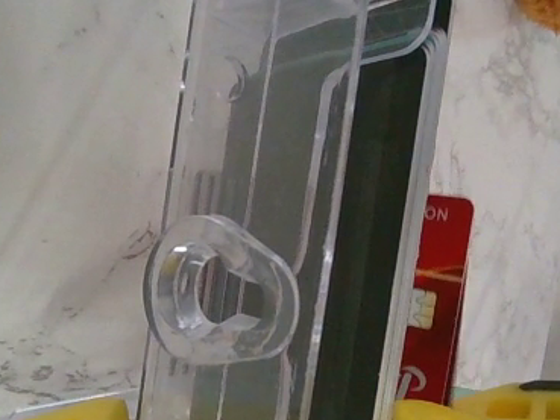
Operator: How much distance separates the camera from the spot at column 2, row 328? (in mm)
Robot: 137 millimeters
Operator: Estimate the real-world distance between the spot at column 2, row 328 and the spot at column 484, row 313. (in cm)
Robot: 40 centimeters
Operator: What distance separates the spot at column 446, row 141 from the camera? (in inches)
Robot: 14 inches
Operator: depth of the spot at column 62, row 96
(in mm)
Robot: 145 millimeters
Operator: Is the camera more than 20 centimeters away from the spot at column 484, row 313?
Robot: yes
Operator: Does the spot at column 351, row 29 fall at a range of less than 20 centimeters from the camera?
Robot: yes
